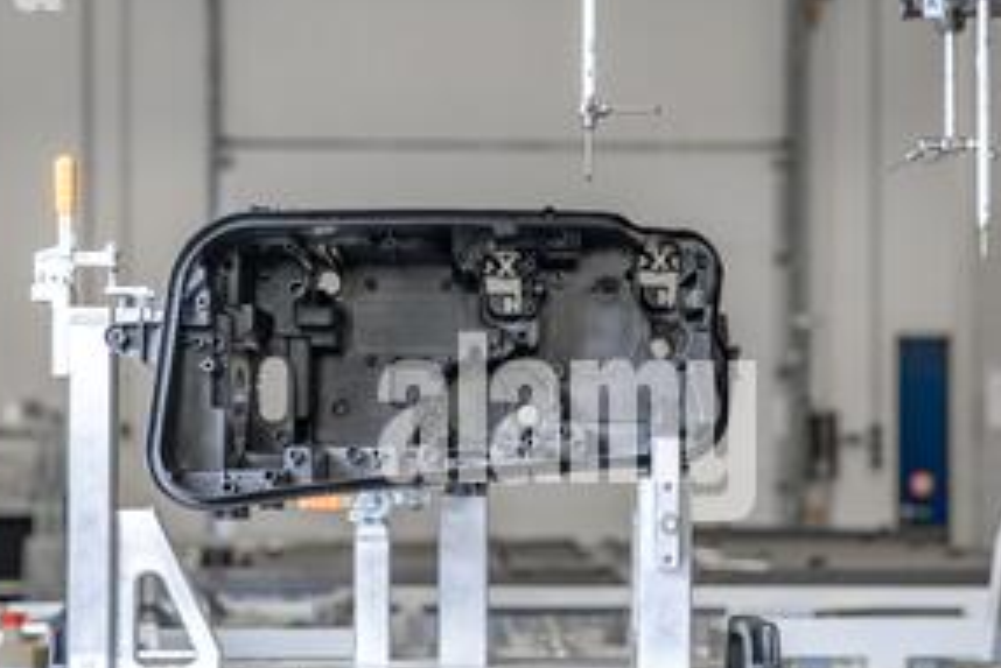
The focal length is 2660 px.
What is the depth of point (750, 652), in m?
1.999
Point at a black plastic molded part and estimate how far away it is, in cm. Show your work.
Pixel: (404, 316)
Edge pixels: (159, 379), (719, 281)
Size in the image = √((719 − 159)² + (379 − 281)²) = 569 px
Physical size ≈ 41.1 cm
Distance = focal length × physical size / size in the image = 2660 × 41.1 / 569 = 192.1 cm
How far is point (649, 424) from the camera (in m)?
1.928
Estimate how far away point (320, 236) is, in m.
1.888
